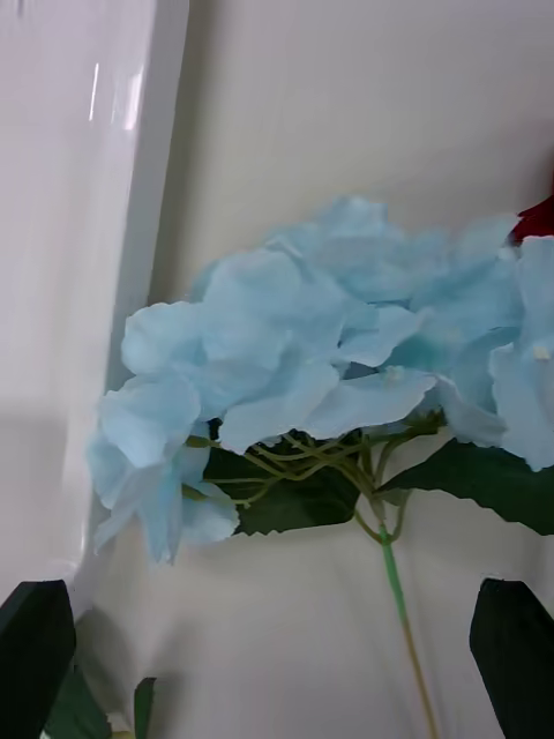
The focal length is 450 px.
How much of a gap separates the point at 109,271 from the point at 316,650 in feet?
0.597

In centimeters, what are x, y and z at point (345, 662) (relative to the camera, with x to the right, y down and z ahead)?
(3.1, 13.0, 19.9)

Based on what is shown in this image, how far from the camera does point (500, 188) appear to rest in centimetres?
18.4

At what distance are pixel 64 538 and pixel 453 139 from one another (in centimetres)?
21.9

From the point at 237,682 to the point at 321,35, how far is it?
28.5 cm

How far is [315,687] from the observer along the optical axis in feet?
0.658

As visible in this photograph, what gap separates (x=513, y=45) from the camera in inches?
7.14

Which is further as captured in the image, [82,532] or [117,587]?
[117,587]

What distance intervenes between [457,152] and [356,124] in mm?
44

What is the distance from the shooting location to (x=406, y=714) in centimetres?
19.8

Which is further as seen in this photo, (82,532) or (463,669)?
(463,669)

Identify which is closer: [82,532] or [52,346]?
[82,532]

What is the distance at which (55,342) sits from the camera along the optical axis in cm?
19.2

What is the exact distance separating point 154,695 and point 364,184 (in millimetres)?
246

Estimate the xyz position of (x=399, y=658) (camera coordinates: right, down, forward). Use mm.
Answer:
(55, 127, 197)

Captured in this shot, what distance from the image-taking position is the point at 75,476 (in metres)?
0.164

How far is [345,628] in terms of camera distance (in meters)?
0.198

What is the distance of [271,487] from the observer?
0.189 m

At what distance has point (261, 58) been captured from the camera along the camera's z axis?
7.43 inches

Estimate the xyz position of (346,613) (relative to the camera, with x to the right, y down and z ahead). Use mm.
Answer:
(32, 107, 198)

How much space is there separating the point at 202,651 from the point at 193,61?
0.852 feet
